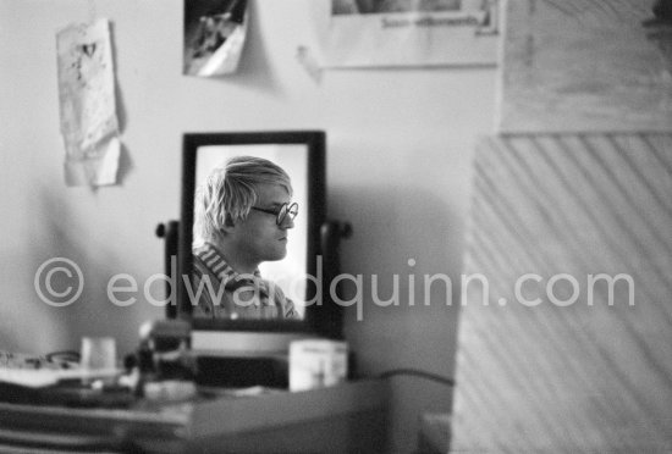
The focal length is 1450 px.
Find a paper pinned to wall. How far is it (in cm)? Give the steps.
Location: (88, 104)
Opposite edges: (83, 23), (93, 186)
Size in pixels = sqrt((93 - 83)**2 + (186 - 23)**2) = 163 px
True size ~ 33.8 cm
Depth = focal length * true size / size in pixels = 1450 * 33.8 / 163 = 300.7 cm
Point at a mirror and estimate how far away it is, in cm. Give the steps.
Location: (299, 233)
Opposite edges: (258, 133), (265, 328)
Size in pixels = sqrt((265 - 258)**2 + (328 - 133)**2) = 195 px
True size ~ 36.0 cm
Depth = focal length * true size / size in pixels = 1450 * 36.0 / 195 = 267.7 cm
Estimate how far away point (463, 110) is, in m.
2.687
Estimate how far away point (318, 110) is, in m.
2.786
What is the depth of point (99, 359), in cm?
258.1
